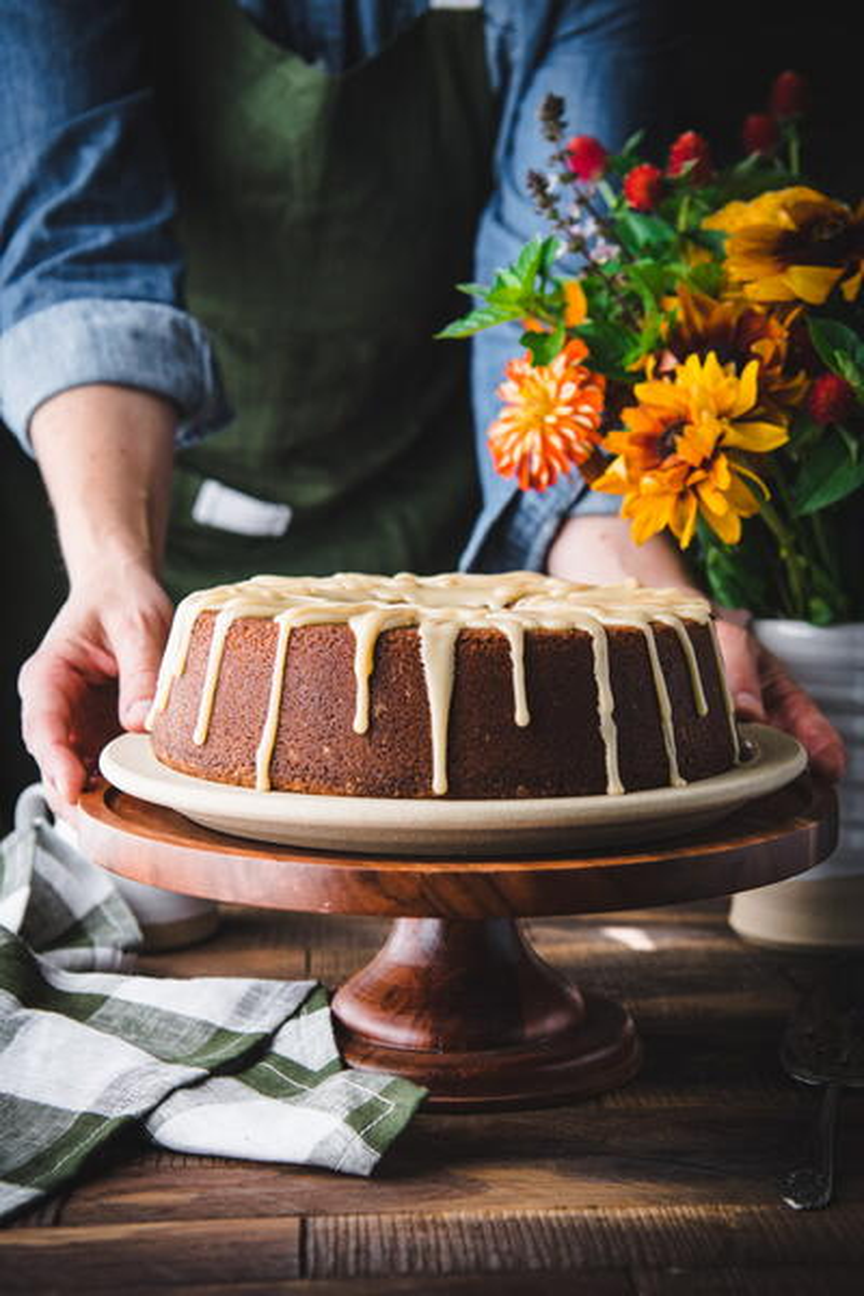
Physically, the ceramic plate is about 10.6 in in length.
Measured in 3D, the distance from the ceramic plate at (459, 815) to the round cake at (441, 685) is 2.9 in.
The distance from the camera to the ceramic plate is 34.2 in.
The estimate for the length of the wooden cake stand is 12.0 in.
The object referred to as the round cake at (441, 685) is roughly 9.3 in long.
